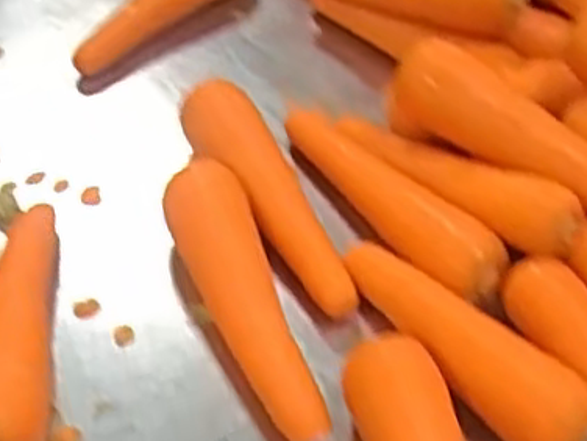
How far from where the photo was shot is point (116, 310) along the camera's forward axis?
581mm

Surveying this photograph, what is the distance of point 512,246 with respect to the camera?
0.575 metres

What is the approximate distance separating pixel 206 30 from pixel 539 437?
41.9 centimetres

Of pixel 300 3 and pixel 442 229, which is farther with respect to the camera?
pixel 300 3

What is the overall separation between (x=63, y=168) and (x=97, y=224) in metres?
0.054

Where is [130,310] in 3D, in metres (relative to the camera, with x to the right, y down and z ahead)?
(-0.095, 0.052, 0.577)

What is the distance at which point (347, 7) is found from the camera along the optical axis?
29.80 inches

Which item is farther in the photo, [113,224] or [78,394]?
[113,224]

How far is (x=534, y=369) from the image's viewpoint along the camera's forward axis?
0.493 m

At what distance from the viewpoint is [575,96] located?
24.58 inches

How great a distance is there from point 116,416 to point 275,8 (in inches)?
15.16

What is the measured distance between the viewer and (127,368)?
0.551 m

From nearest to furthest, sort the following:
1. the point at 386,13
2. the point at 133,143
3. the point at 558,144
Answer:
the point at 558,144 < the point at 133,143 < the point at 386,13

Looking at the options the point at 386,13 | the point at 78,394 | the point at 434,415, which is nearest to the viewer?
the point at 434,415

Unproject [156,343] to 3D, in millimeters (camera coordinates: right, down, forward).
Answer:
(-77, 69, 561)

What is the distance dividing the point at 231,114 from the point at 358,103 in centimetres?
14.8

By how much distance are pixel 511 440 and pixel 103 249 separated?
0.876 ft

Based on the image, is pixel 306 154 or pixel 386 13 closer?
pixel 306 154

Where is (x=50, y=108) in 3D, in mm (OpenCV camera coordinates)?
(-168, -78, 690)

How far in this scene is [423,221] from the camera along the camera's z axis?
1.966 ft

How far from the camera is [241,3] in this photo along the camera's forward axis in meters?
0.789

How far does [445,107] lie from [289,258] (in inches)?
5.43

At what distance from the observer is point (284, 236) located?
0.573 meters
